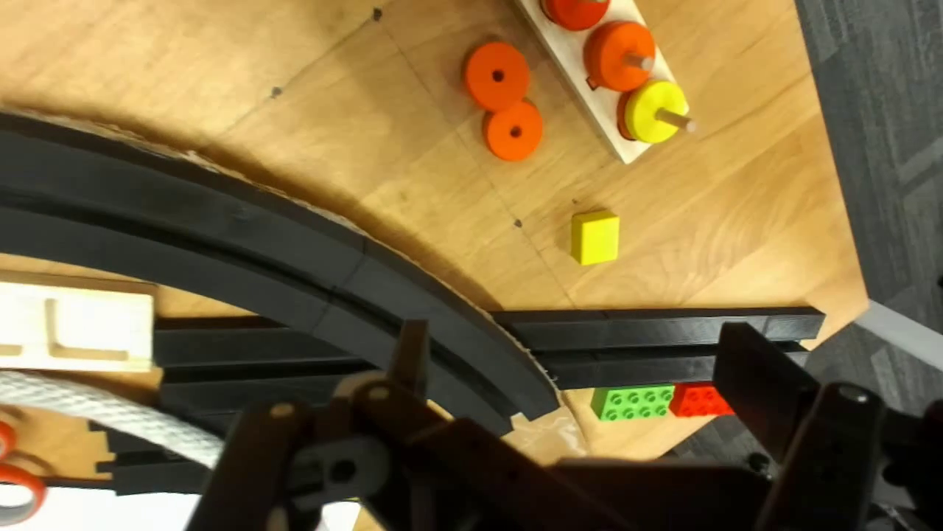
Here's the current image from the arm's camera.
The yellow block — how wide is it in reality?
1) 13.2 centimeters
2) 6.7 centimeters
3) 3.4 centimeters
3)
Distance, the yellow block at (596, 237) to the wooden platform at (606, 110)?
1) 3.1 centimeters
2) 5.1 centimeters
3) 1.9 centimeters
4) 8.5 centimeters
4)
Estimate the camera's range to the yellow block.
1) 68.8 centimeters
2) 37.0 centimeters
2)
